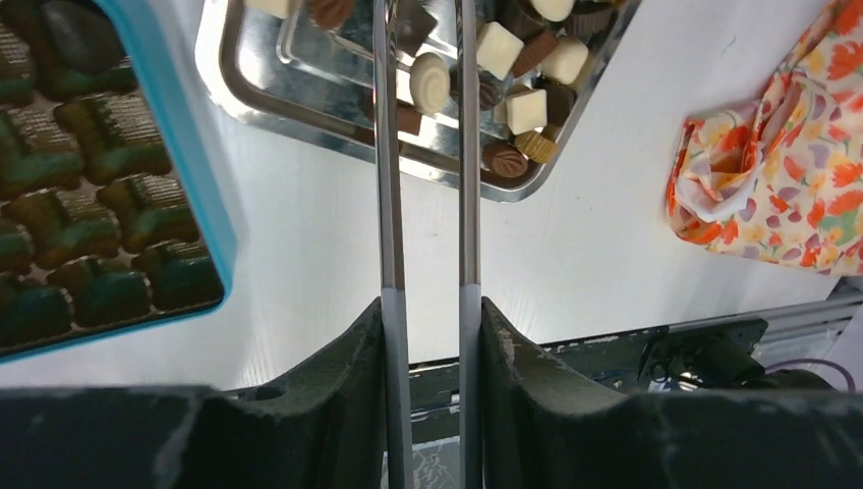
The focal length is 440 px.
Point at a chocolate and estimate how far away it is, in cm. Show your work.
Position in the image: (543, 43)
Endpoints: (512, 74), (552, 34)
Span in the image = √((552 − 512)² + (74 − 34)²) = 57 px
True span ≈ 3.5 cm
Distance from the camera = focal length × true span / span in the image = 440 × 3.5 / 57 = 27.0 cm
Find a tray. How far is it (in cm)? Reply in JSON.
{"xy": [286, 71], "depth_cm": 27.1}
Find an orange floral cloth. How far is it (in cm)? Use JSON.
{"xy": [804, 196], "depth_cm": 45.8}
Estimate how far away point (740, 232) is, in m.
0.458
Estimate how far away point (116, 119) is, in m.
0.240
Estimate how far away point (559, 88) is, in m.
0.316
